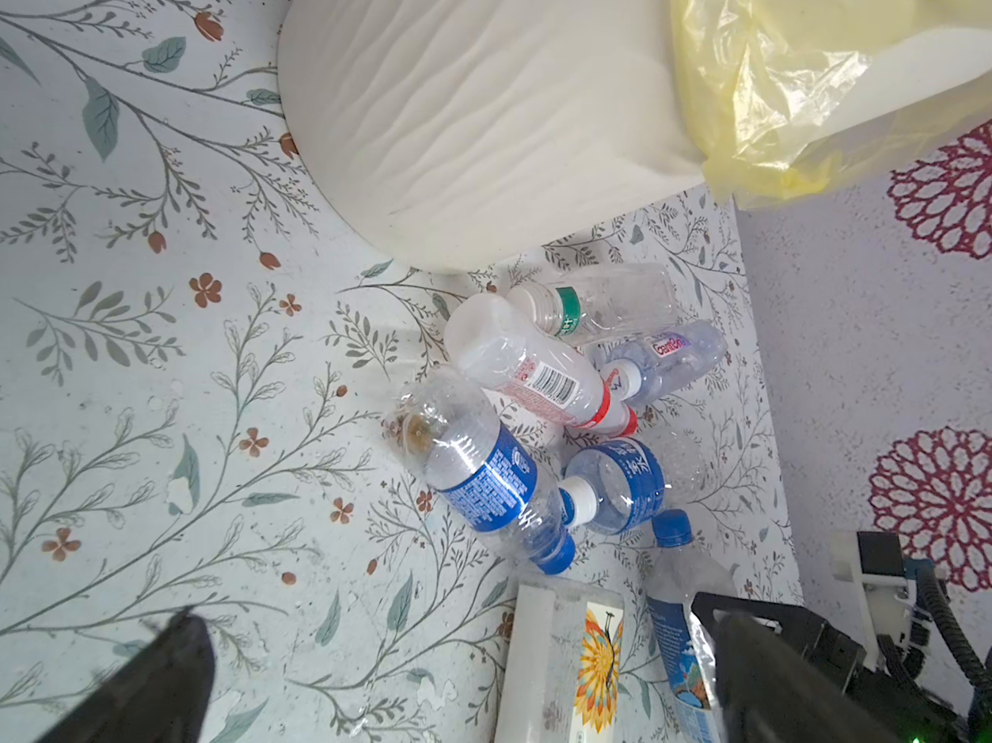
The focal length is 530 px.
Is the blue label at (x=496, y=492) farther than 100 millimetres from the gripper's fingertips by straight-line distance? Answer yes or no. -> yes
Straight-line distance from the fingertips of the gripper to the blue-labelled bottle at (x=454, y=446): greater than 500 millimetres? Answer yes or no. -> no
